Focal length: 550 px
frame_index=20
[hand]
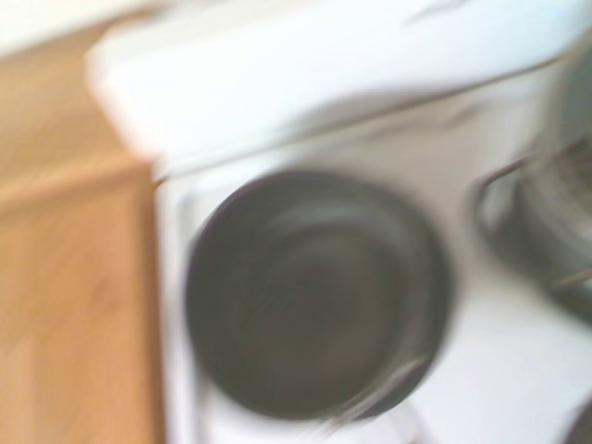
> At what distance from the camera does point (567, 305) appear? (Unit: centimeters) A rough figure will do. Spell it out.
Forty-two centimetres.
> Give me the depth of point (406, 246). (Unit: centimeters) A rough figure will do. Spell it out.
Forty-five centimetres.
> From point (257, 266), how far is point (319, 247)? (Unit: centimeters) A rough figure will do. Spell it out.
Six centimetres.
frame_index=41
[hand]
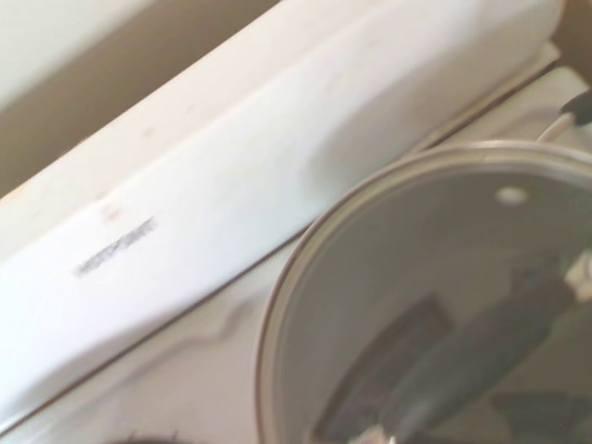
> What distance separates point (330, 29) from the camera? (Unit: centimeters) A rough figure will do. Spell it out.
Twenty-three centimetres.
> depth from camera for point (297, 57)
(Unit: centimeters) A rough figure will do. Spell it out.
Twenty-three centimetres.
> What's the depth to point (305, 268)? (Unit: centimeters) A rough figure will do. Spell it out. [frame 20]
Forty-eight centimetres.
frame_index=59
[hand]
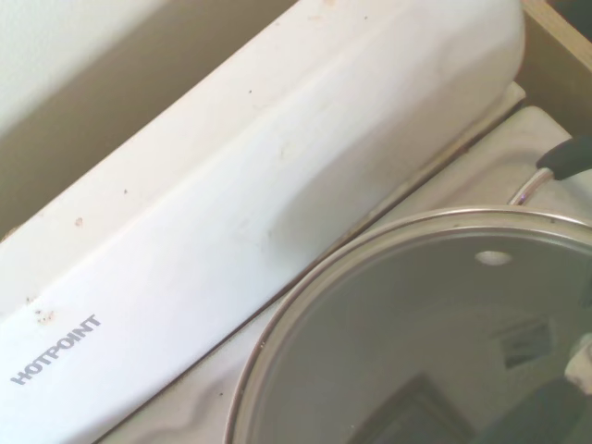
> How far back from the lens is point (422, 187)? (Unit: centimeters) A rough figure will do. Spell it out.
Thirty centimetres.
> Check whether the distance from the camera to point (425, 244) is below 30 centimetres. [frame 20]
No.
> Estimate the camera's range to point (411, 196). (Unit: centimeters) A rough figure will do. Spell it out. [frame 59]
Thirty centimetres.
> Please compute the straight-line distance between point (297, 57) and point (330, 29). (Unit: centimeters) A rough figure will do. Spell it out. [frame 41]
Two centimetres.
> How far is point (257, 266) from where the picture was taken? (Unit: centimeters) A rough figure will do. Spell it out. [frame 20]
Forty-eight centimetres.
